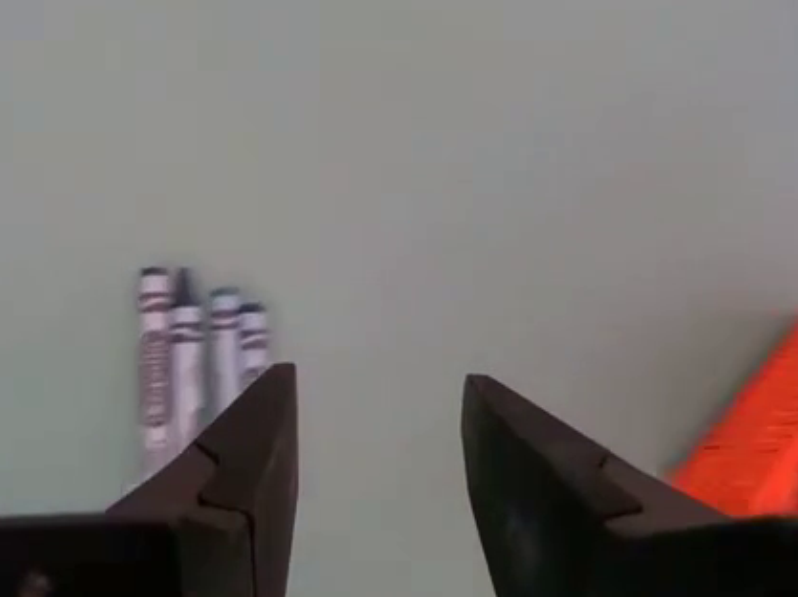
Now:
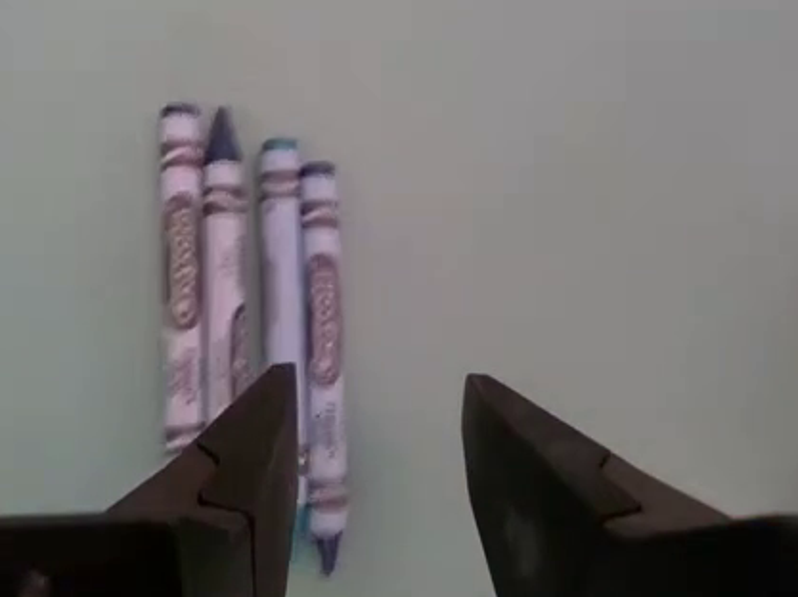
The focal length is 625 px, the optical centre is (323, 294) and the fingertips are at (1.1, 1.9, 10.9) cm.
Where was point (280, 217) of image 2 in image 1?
[224, 342]
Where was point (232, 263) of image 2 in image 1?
[192, 377]
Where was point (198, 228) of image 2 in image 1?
[167, 354]
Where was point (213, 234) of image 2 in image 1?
[178, 357]
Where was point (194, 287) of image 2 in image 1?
[164, 396]
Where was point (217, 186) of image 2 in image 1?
[182, 323]
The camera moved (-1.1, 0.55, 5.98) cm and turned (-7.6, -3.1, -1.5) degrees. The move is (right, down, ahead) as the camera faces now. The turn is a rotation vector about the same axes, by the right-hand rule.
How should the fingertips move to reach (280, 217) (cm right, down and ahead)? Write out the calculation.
In image 1: (224, 342)
Lens distortion: small
Corrected for the turn = (224, 342) rotated by (7.6, 3.1, 1.5) degrees = (258, 257)
Disparity in y = 257 - 217 = 40 px
Pixels from centre = 257 - 294 = -37 px
Depth = (focal length × move down - pixels from centre × move ahead) / disparity = (625 × 0.55 - (-37) × 5.98) / 40 = (343.75 - (-221.26)) / 40 = 565.01 / 40 = 14.1 cm
Right of the camera = (x - centre x) × depth / focal length = (280 - 323) × 14.1 / 625 = -1.0 cm
Down from the camera = (y - centre y) × depth / focal length = (217 - 294) × 14.1 / 625 = -1.7 cm
Offset = (right, down, depth) - fingertips = (-1.0, -1.7, 14.1) - (1.1, 1.9, 10.9) = (-2.1, -3.6, 3.2) cm
If I closed now, would that point be between the fingertips? no
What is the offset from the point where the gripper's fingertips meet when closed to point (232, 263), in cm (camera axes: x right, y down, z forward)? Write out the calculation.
In image 1: (192, 377)
Lens distortion: small
Corrected for the turn = (192, 377) rotated by (7.6, 3.1, 1.5) degrees = (227, 290)
Disparity in y = 290 - 263 = 27 px
Pixels from centre = 290 - 294 = -4 px
Depth = (focal length × move down - pixels from centre × move ahead) / disparity = (625 × 0.55 - (-4) × 5.98) / 27 = (343.75 - (-23.92)) / 27 = 367.67 / 27 = 13.6 cm
Right of the camera = (x - centre x) × depth / focal length = (232 - 323) × 13.6 / 625 = -2.0 cm
Down from the camera = (y - centre y) × depth / focal length = (263 - 294) × 13.6 / 625 = -0.7 cm
Offset = (right, down, depth) - fingertips = (-2.0, -0.7, 13.6) - (1.1, 1.9, 10.9) = (-3.1, -2.6, 2.7) cm
If I closed now, would that point be between the fingertips? no
